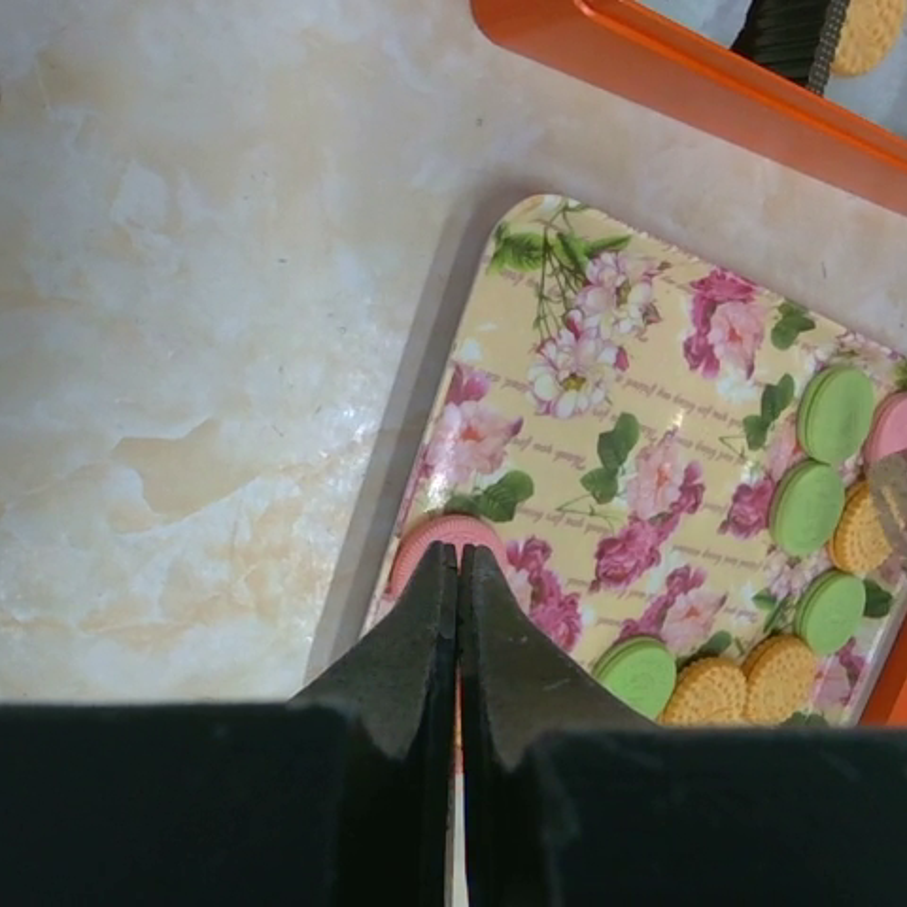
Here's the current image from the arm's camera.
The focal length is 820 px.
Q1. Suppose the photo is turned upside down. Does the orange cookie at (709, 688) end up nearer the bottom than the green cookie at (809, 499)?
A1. No

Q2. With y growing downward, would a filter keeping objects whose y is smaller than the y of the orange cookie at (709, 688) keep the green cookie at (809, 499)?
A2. Yes

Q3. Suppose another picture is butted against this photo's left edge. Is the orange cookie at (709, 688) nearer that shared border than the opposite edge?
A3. No

